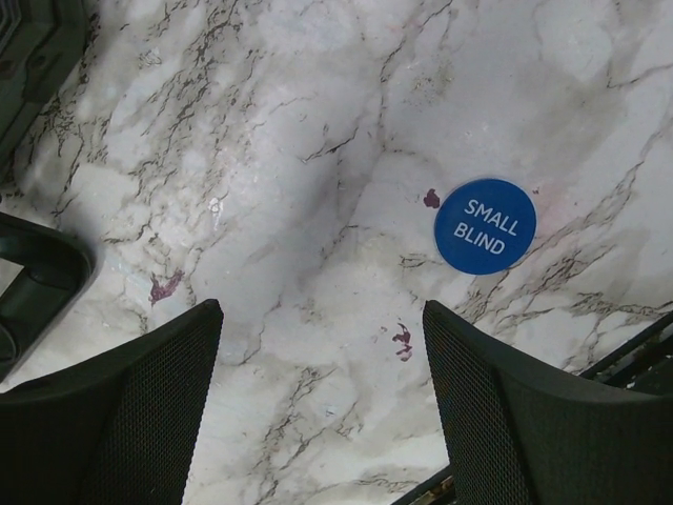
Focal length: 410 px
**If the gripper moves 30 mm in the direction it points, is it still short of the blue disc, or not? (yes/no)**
yes

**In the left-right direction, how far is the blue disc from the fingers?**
78 mm right

